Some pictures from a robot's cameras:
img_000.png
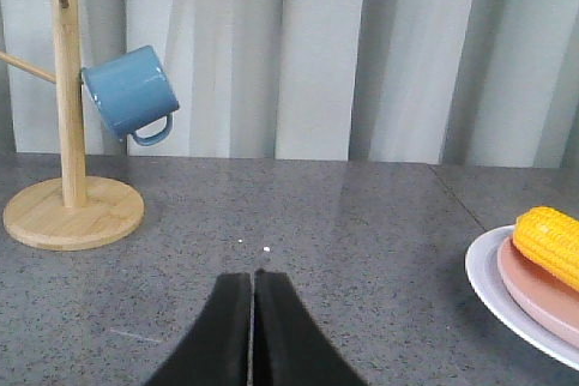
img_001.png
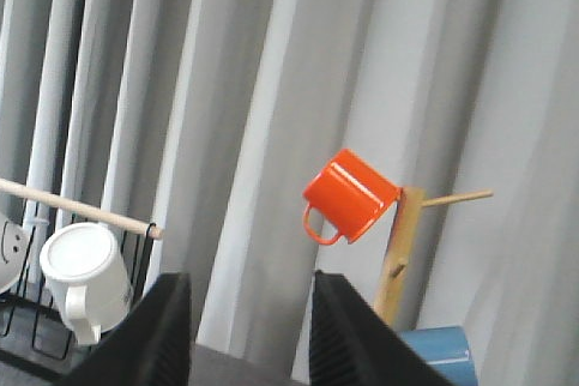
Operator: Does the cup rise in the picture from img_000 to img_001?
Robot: No
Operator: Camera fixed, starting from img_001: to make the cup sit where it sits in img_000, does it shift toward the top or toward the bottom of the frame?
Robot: Toward the top
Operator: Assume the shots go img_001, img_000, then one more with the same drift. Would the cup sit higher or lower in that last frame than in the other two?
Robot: Higher
